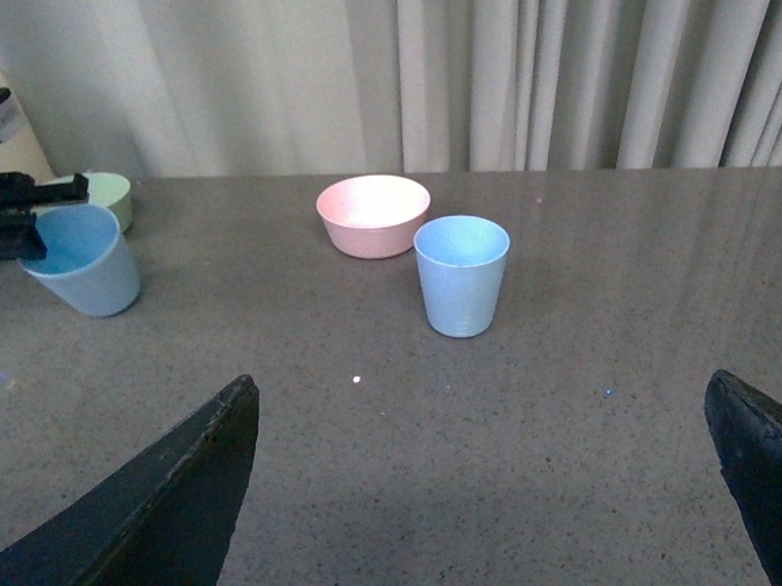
**Before I do anything, I need to know how wide the pink bowl is. (in mm)**
112

**What is the distance between the camera and the pink bowl in mm?**
620

